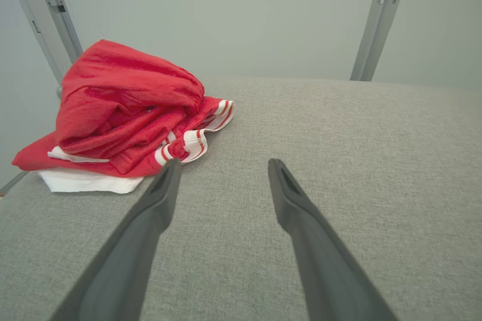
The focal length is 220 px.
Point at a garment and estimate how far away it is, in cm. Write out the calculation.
Pixel: (121, 112)
Edges: (85, 191), (171, 62)
Size in the image = √((171 - 85)² + (191 - 62)²) = 155 px
True size ≈ 15.7 cm
Distance = focal length × true size / size in the image = 220 × 15.7 / 155 = 22.3 cm
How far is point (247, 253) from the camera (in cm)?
15.7
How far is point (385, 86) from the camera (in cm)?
33.8
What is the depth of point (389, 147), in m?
0.223
